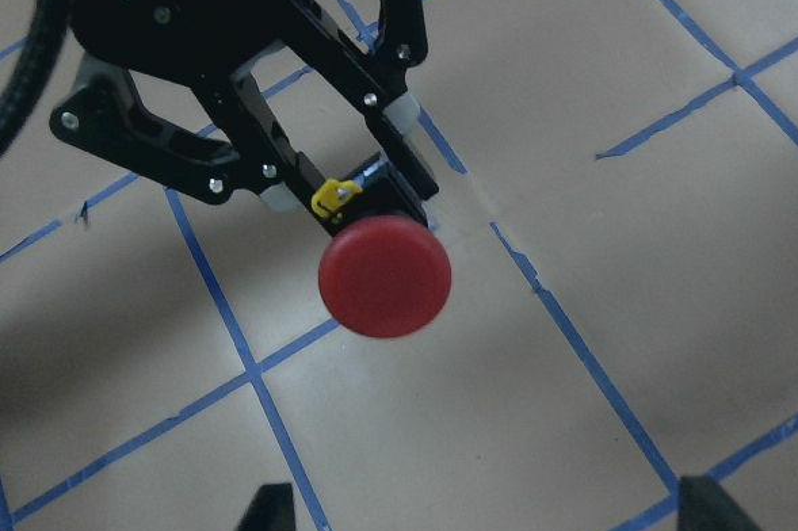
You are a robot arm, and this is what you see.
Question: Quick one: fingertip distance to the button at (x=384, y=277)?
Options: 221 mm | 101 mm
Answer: 101 mm

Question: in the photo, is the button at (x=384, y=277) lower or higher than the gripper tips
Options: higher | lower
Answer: higher

